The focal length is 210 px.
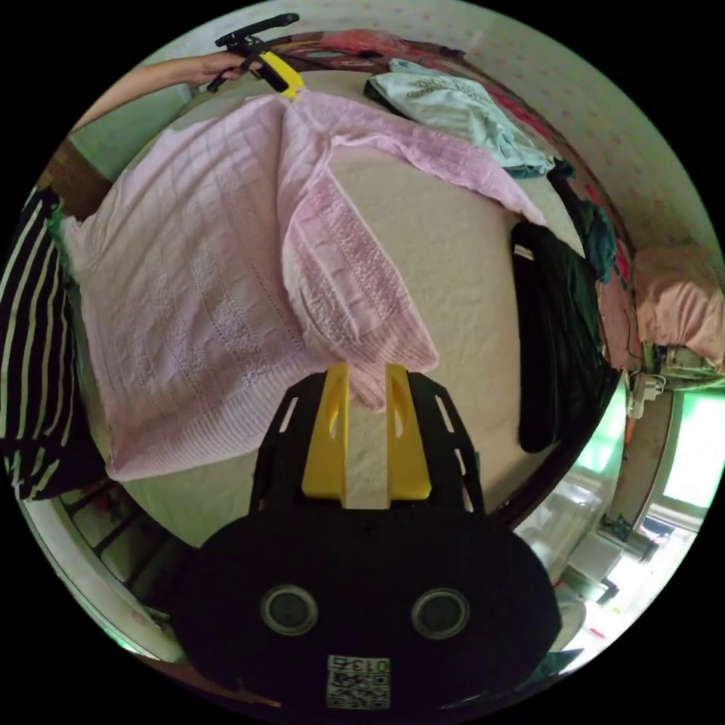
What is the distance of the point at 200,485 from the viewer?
0.153 metres

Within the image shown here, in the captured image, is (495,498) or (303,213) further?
(495,498)

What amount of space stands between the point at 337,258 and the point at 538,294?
8.71 inches

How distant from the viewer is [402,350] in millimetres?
167

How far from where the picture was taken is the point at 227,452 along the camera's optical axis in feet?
0.508

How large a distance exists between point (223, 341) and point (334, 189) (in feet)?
0.560

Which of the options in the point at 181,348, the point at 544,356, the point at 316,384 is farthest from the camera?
the point at 544,356

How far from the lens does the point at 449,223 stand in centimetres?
18.3

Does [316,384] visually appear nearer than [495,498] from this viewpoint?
Yes

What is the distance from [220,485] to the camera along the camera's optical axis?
15.6 centimetres

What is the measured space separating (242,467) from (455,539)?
181 millimetres

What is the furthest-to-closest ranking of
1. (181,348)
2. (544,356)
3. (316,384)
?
1. (544,356)
2. (181,348)
3. (316,384)

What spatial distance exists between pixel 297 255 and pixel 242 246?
2.19 inches

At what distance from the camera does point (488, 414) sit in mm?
194

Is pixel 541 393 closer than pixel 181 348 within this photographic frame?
No

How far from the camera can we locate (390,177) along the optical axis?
0.565 ft

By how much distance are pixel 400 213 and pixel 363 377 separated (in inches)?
6.42

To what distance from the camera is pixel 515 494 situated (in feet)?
0.657

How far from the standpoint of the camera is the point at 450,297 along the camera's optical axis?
18.4 cm

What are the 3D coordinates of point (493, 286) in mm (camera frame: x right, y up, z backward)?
(138, 88, -192)

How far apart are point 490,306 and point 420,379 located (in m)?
0.153

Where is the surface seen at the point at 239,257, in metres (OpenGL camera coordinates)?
(-0.110, 0.097, -0.152)

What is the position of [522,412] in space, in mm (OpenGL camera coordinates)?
(178, -49, -198)
